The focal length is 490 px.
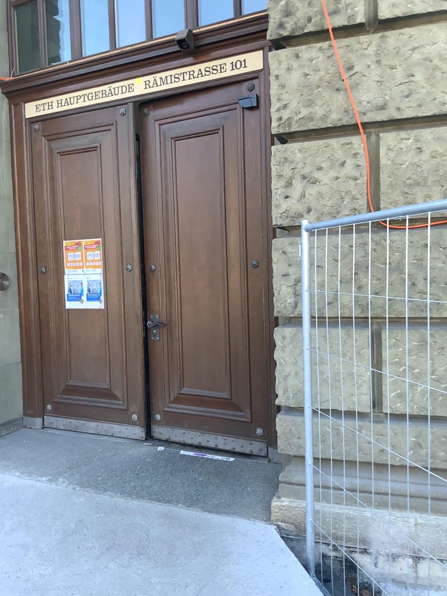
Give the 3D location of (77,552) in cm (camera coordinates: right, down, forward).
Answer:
(-76, 135, 257)

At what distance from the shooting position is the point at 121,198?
4.12 m

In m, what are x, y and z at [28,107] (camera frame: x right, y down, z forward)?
(-1.77, -1.68, 4.49)

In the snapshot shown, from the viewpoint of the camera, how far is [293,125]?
268 centimetres

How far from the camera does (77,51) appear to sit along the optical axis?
428 centimetres

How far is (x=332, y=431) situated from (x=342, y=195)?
1280mm

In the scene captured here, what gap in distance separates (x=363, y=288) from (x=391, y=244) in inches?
12.7

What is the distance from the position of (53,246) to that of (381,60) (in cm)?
312

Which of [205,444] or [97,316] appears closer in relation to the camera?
[205,444]

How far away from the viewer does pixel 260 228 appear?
3.62 m

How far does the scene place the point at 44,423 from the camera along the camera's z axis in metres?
4.52

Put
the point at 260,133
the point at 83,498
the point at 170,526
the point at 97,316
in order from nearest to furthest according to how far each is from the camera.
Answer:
1. the point at 170,526
2. the point at 83,498
3. the point at 260,133
4. the point at 97,316

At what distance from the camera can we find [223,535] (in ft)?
8.77

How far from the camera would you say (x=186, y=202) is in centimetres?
393

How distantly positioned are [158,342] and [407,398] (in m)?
2.18

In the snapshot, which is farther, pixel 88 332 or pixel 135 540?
pixel 88 332

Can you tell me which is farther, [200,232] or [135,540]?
[200,232]

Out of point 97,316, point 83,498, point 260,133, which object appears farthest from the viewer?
point 97,316

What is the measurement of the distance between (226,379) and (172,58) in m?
2.52

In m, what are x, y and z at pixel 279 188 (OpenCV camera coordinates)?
(0.31, -0.56, 2.71)

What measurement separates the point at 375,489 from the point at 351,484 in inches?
4.9

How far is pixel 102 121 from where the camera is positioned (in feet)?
13.7

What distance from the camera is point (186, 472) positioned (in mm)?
3457
